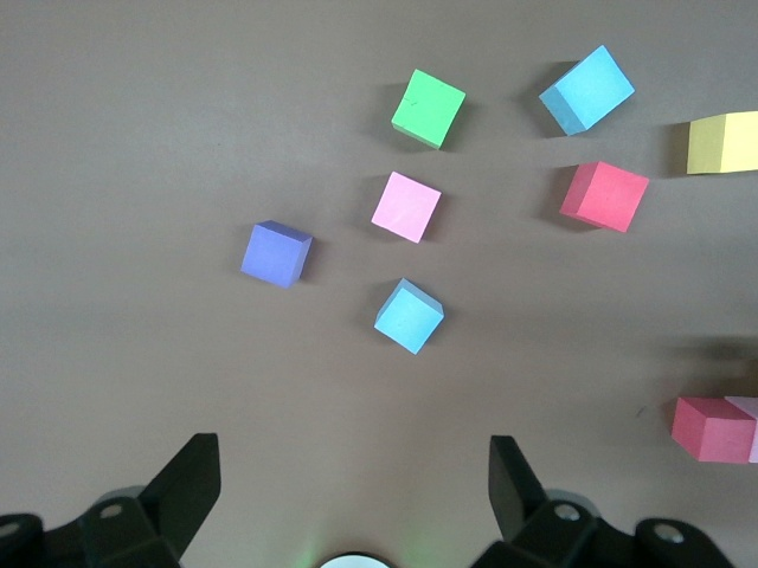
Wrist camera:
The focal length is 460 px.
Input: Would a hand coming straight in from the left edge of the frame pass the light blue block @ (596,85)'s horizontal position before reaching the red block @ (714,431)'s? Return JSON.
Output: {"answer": "yes"}
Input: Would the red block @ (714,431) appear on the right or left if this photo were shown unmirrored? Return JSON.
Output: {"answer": "right"}
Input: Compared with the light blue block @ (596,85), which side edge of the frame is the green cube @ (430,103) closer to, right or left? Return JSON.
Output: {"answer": "left"}
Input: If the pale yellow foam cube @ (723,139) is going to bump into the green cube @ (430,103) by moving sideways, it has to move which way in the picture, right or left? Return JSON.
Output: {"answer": "left"}
